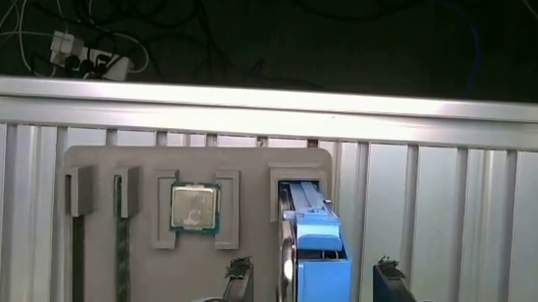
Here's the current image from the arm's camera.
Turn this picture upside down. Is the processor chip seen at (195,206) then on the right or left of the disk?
Right
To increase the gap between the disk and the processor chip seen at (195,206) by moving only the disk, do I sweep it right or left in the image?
Right
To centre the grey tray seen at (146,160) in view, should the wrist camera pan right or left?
Left
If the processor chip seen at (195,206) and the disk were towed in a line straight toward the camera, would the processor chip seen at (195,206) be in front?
No
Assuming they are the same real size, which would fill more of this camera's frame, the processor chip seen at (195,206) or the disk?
The disk
